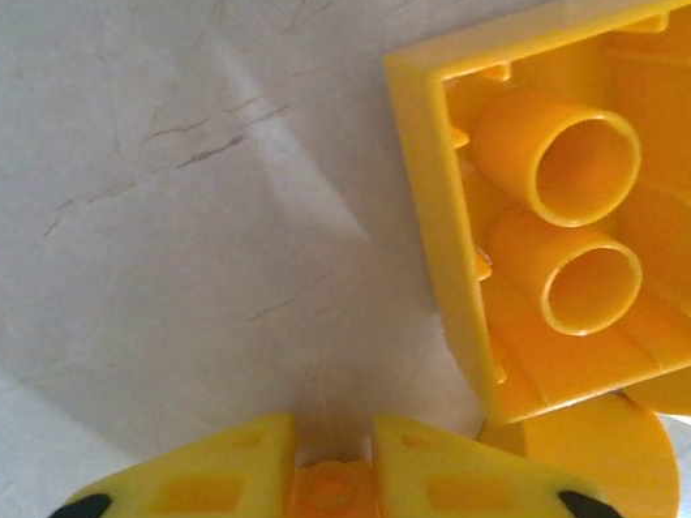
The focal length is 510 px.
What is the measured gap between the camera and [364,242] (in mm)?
80

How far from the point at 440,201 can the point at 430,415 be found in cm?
5.3

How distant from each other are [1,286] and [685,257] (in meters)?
0.094

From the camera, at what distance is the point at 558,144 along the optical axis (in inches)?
2.46

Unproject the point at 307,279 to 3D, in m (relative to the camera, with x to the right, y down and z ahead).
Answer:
(-0.006, 0.003, 0.082)

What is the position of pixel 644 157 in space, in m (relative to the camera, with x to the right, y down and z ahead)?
(0.037, -0.013, 0.064)

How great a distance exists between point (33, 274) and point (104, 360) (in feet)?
0.059

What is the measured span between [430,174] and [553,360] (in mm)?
31

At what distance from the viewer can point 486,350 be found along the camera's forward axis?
65mm

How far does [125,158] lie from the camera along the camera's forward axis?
0.069 meters

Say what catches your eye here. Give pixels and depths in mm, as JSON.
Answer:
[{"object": "small yellow brick", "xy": [330, 495], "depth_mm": 93}, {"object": "upturned yellow brick", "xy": [584, 205], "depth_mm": 60}]

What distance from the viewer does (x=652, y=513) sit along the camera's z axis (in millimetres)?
95

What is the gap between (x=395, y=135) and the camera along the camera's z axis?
74 mm

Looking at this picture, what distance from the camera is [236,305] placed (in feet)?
0.269

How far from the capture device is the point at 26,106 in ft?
0.211

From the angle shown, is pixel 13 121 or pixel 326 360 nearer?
pixel 13 121
